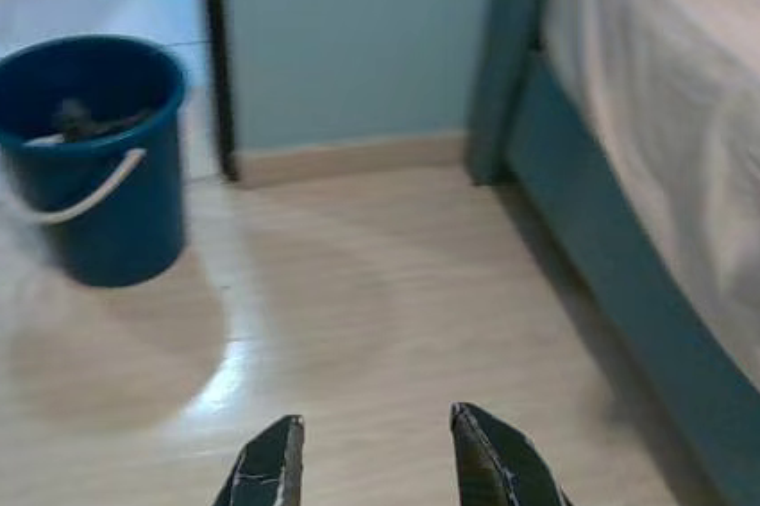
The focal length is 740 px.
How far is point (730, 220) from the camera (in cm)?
69.1
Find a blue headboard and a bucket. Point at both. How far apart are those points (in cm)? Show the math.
Blue headboard: pixel (505, 47), depth ≈ 105.6 cm
Bucket: pixel (102, 197), depth ≈ 92.0 cm
Difference in the image plane ≈ 59.0 cm
Depth difference = 105.6 - 92.0 = 13.6 cm
Straight-line distance = sqrt(difference in the image plane^2 + depth difference^2) = sqrt(59.0^2 + 13.6^2) = 60.5 cm
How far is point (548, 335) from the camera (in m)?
1.030
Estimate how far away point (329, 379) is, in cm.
97.3
